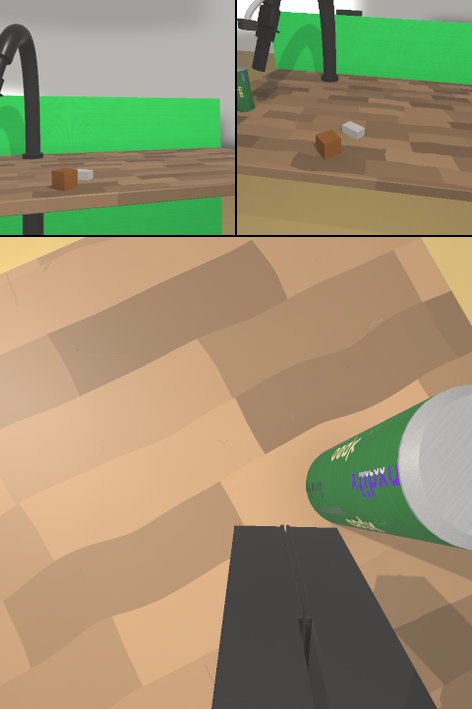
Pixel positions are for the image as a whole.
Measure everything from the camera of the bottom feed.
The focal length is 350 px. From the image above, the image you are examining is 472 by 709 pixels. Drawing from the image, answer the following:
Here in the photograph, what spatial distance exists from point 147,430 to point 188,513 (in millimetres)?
63

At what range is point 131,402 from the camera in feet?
0.781

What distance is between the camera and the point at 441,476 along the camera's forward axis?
0.340 ft

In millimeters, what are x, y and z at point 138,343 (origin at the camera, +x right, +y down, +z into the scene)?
(-67, -89, 242)

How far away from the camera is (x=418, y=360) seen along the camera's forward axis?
24.7 cm

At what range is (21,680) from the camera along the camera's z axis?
22.1 cm

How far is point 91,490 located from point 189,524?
6.8 cm

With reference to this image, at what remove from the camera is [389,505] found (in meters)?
0.121

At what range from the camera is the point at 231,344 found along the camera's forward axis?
0.244 metres

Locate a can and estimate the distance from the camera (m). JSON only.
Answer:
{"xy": [445, 472], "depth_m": 0.104}

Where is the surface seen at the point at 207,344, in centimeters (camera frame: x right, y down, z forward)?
(-2.0, -8.9, 24.3)

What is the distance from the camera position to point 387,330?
0.815ft

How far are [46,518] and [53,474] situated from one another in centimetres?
2.9

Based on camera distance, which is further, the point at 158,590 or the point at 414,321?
the point at 414,321

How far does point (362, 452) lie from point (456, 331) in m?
0.181

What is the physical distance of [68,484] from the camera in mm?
232
